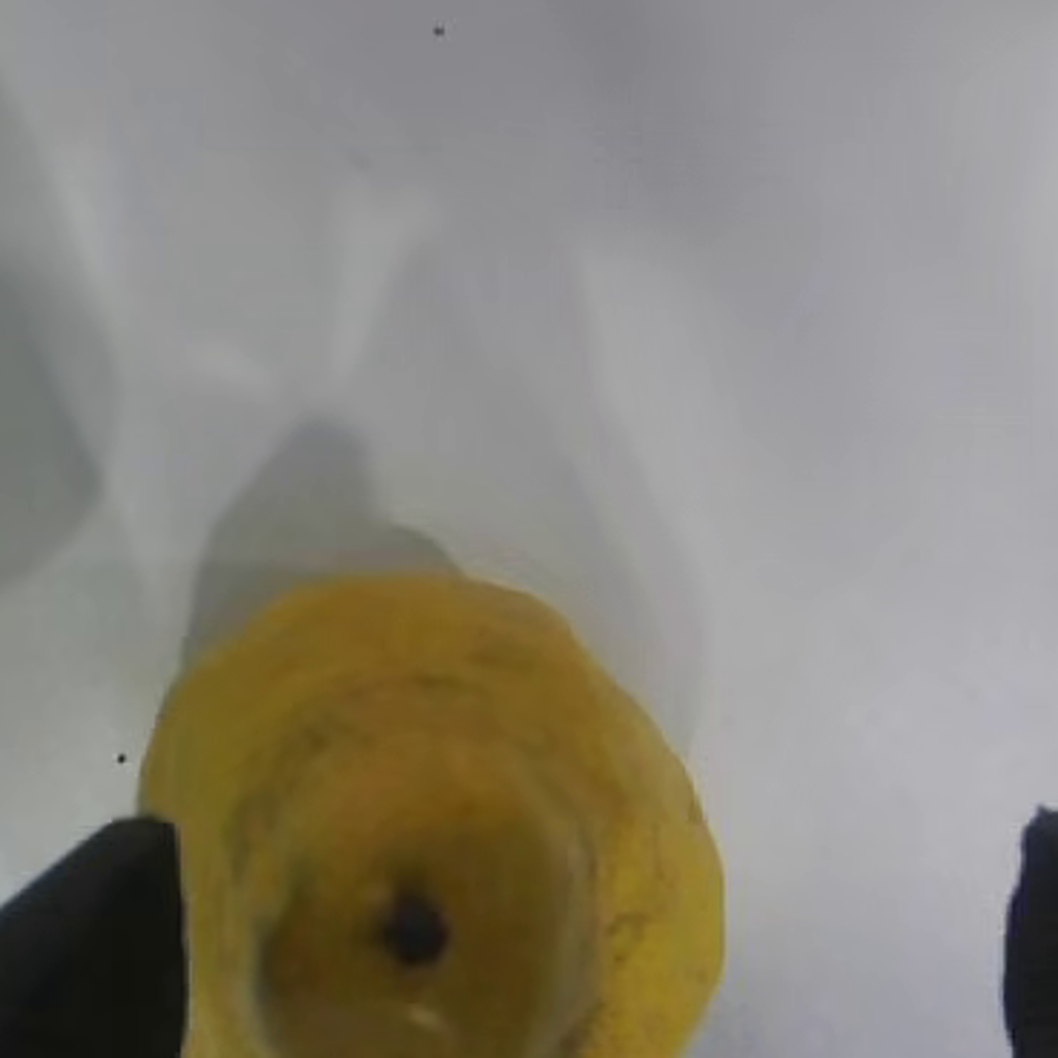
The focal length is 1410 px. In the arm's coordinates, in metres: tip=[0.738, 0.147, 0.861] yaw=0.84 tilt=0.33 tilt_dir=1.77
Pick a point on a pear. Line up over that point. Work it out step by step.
Pear: at (431, 896)
Going straight down, the gripper lands at: (584, 895)
Offset right in the image ≈ -0.013 m
Offset up in the image ≈ 0.003 m
Image right, in the arm's axes = (cos(yaw), sin(yaw)) = (cos(0.84), sin(0.84)) = (0.667, 0.745)
Image up, in the arm's axes = (-sin(yaw), cos(yaw)) = (-0.745, 0.667)
Move = offset right · image right + offset up · image up = -0.013 · (0.667, 0.745) + 0.003 · (-0.745, 0.667) = (-0.011, -0.008) m
Target = tip + move = (0.738, 0.147) + (-0.011, -0.008) = (0.727, 0.139) m
Length of the move = √((-0.011)² + (-0.008)²) = 0.014 m
Lined up before moving (within 0.02 m)? 0.014 < 0.02, so yes
